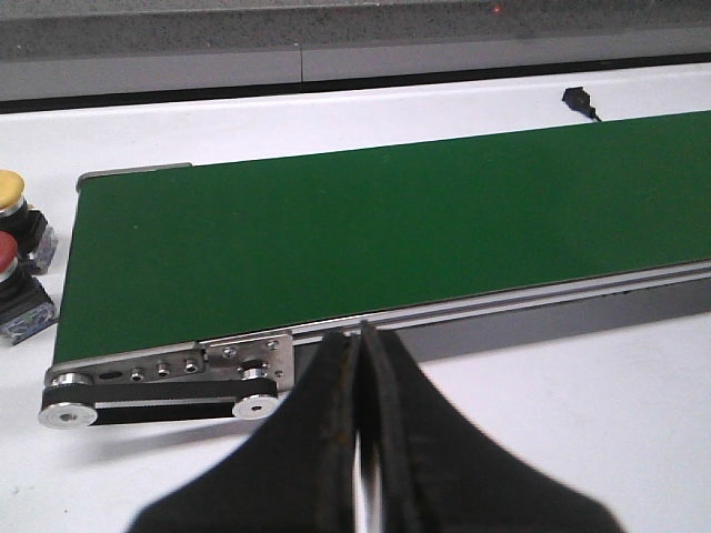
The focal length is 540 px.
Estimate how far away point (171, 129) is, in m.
0.533
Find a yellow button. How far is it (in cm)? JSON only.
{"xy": [11, 180], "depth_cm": 37.9}
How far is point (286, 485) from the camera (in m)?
0.063
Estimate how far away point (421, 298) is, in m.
0.331
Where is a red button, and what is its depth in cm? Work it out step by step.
Location: (8, 244)
Opposite edges: (8, 234), (8, 267)
Size in the image = 267 - 234 = 33 px
Physical size ~ 2.2 cm
Depth = focal length * physical size / size in the image = 540 * 2.2 / 33 = 36.0 cm
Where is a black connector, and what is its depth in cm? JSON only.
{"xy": [576, 97], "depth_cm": 58.0}
